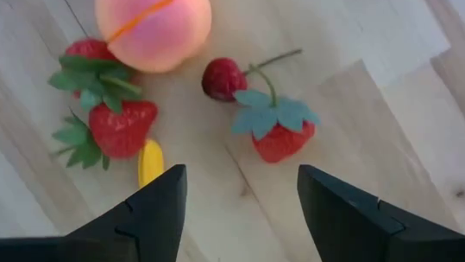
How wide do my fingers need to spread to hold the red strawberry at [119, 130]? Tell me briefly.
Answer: In reality, the red strawberry at [119, 130] is 2.8 centimeters wide.
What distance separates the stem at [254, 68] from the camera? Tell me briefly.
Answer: From where the picture was taken, the stem at [254, 68] is about 15.7 centimeters away.
